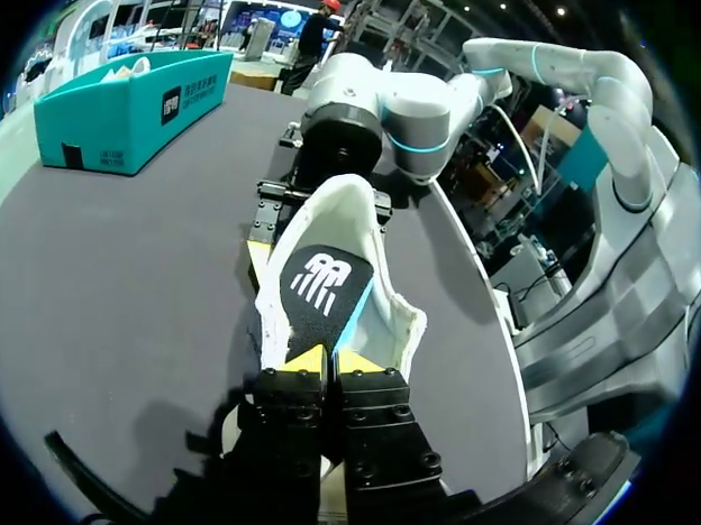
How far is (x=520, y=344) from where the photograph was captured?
0.576 meters

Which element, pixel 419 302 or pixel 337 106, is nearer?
pixel 337 106

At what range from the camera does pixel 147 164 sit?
230mm

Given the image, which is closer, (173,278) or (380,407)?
(380,407)

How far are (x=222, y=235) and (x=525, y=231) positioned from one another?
6.997 ft

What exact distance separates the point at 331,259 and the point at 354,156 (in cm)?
9.1

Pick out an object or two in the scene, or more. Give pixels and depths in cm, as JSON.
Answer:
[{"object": "black insole", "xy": [325, 286], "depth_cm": 14.5}]

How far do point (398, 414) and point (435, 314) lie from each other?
24.3 cm

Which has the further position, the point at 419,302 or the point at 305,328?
the point at 419,302

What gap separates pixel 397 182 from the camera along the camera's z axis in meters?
0.505

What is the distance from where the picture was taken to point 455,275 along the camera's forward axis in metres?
0.375

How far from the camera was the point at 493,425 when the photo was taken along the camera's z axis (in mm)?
216

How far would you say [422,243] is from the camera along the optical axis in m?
0.385

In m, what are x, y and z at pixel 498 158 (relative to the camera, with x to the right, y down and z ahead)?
(2.479, -1.715, 3.131)

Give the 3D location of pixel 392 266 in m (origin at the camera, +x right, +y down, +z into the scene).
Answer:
(0.056, 0.005, 0.314)

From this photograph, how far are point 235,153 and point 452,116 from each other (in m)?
0.373

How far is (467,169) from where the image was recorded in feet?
8.044

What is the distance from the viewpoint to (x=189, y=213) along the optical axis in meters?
0.222
